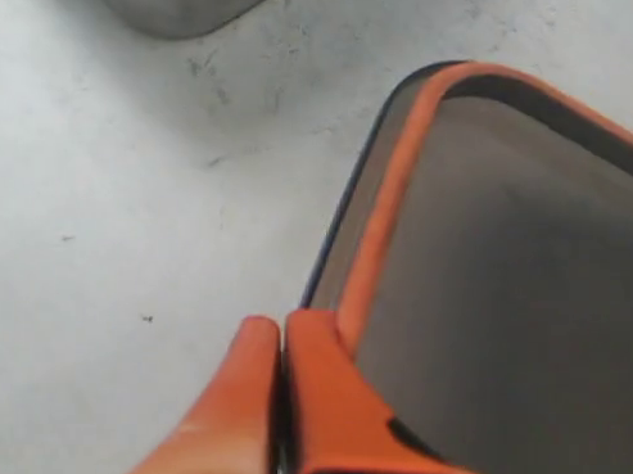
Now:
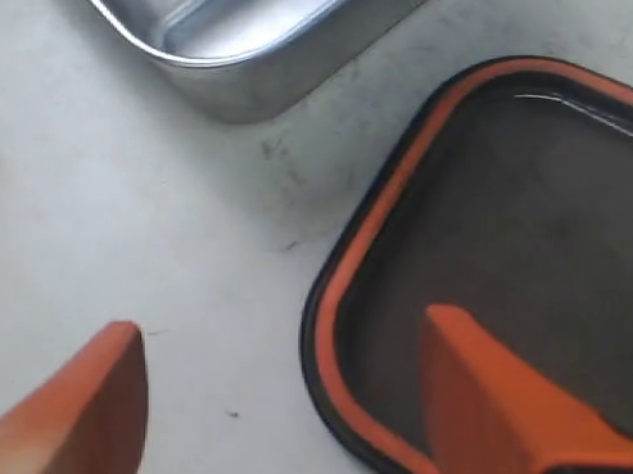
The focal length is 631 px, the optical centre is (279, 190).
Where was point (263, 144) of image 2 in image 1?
[191, 61]
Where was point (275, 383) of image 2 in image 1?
[189, 292]
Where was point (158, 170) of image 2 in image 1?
[79, 78]
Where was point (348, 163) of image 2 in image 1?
[275, 87]
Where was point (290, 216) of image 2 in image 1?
[214, 134]
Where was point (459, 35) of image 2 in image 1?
out of view
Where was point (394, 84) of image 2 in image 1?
[325, 15]
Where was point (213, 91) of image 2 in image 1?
out of view
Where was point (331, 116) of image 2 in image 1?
[261, 40]
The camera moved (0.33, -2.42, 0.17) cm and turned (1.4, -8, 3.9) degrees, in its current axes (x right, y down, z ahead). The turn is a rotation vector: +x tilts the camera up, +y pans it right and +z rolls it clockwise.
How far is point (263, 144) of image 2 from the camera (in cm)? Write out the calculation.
Match in image 1: (191, 61)
Lens distortion: small
Without the rotation = (191, 61) rotated by (-1.4, 8, -3.9) degrees = (272, 81)
Disparity in y = 81 − 144 = -63 px
Pixels from centre = 81 − 190 = -109 px
Depth = (focal length × move down − pixels from centre × move ahead) / disparity = (631 × (-2.42) − (-109) × 0.17) / (-63) = (-1527.02 − (-18.53)) / (-63) = -1508.49 / (-63) = 23.9 cm
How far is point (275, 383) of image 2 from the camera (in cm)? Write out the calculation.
Match in image 1: (189, 292)
Lens distortion: small
Without the rotation = (189, 292) rotated by (-1.4, 8, -3.9) degrees = (285, 310)
Disparity in y = 310 − 383 = -73 px
Pixels from centre = 310 − 190 = 120 px
Depth = (focal length × move down − pixels from centre × move ahead) / disparity = (631 × (-2.42) − 120 × 0.17) / (-73) = (-1527.02 − 20.4) / (-73) = -1547.42 / (-73) = 21.2 cm
